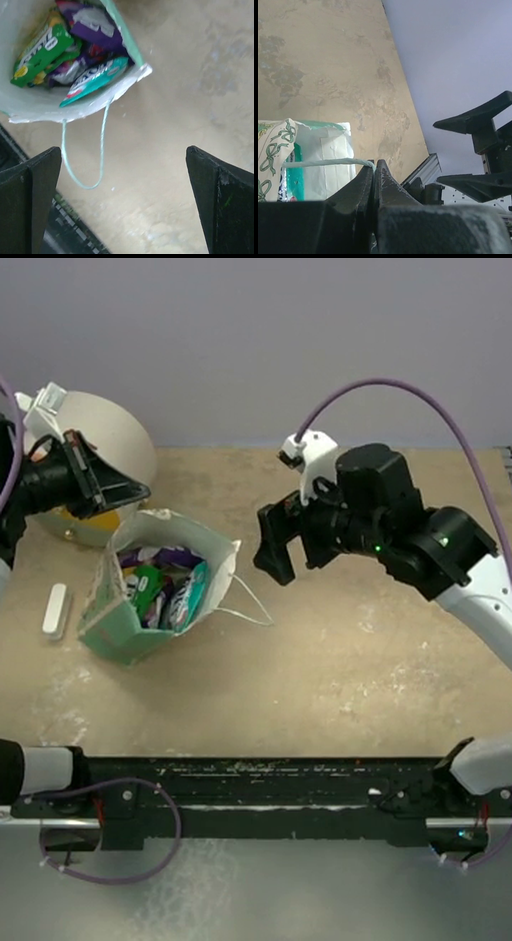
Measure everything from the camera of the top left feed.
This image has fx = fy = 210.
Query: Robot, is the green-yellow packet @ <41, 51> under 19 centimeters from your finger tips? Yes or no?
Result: no
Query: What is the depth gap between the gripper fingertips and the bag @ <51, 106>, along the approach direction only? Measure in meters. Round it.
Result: 0.16 meters
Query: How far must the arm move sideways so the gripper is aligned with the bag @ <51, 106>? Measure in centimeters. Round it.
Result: left: 12 centimeters
